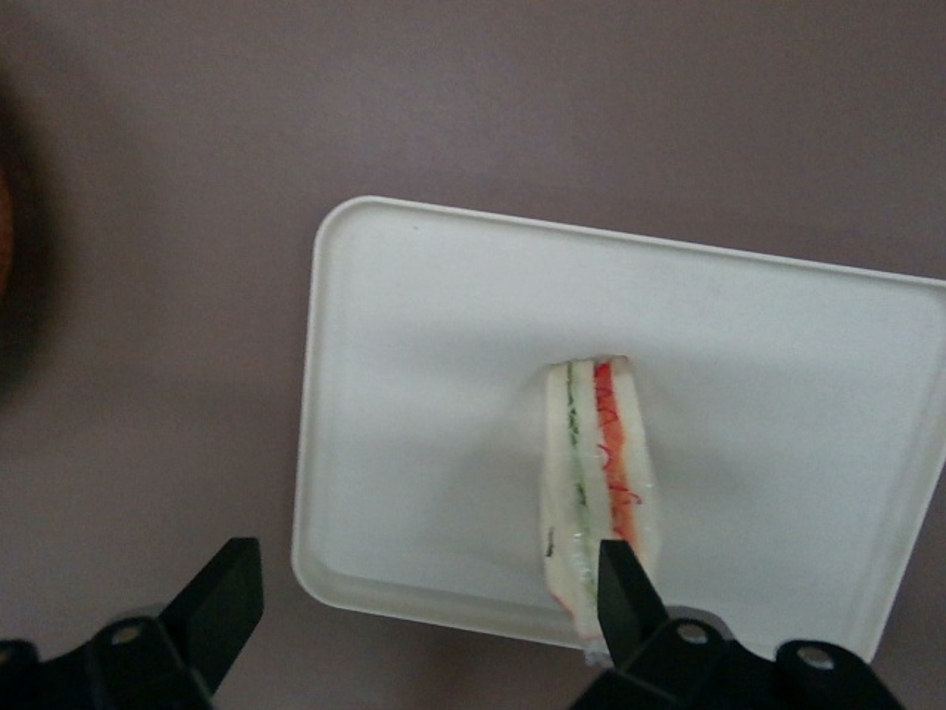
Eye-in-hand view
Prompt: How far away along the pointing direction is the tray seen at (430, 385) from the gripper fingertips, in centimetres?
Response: 19

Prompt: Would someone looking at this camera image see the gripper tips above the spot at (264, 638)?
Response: yes

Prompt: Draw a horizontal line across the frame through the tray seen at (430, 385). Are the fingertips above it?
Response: no

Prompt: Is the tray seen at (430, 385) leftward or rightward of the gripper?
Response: left

